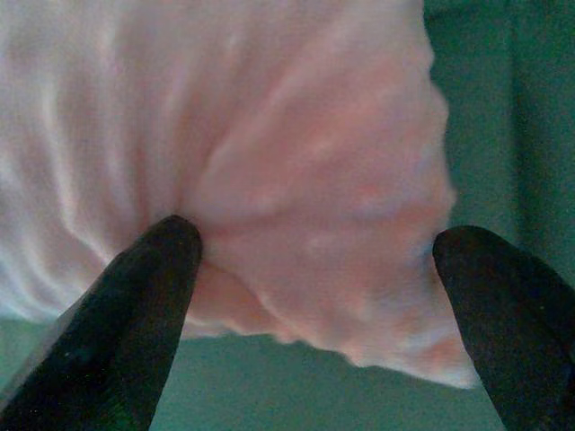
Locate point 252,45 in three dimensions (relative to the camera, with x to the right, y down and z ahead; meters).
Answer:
(-0.009, -0.041, 0.088)

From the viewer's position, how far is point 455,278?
89 millimetres

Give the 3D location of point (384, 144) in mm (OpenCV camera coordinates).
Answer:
(23, -17, 91)

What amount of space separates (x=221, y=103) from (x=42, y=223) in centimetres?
5.8

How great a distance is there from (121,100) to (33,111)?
2.2 centimetres

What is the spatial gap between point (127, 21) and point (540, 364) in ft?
0.353

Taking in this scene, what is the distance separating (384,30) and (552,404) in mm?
83

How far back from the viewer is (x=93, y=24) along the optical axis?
0.272 ft

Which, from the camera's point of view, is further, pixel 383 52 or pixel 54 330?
pixel 383 52

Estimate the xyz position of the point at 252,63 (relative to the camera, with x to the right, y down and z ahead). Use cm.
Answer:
(-0.9, -3.7, 9.0)

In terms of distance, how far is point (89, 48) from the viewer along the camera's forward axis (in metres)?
0.084

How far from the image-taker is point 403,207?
9.6 centimetres

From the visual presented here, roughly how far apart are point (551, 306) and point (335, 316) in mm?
54

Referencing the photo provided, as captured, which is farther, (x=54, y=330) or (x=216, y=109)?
(x=216, y=109)

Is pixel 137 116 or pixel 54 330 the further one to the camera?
pixel 137 116

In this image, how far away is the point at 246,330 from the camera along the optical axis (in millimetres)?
109

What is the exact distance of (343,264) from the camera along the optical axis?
9.9 cm

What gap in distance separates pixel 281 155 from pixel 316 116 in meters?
0.013

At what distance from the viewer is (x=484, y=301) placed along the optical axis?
0.078 metres

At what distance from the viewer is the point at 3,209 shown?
98 millimetres

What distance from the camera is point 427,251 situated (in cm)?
9.8
